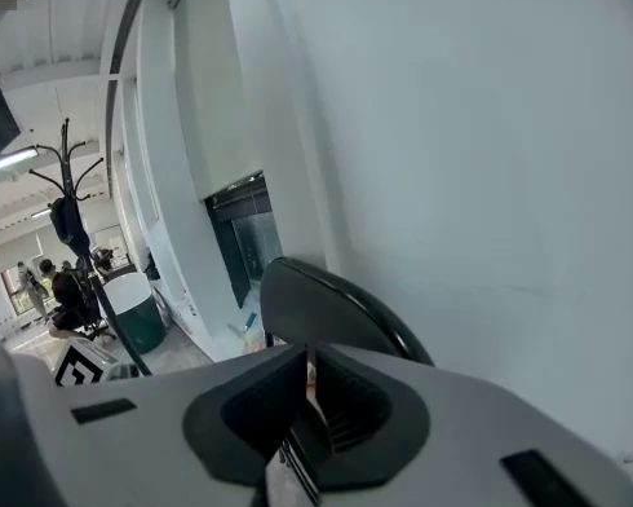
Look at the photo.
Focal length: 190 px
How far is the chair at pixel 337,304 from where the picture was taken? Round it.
Roughly 8 inches.
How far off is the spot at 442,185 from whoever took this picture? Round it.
Roughly 7 inches.
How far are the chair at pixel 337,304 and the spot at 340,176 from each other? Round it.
Roughly 6 inches.
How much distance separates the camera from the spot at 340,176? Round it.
Roughly 10 inches.
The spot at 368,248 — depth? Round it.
Roughly 10 inches.
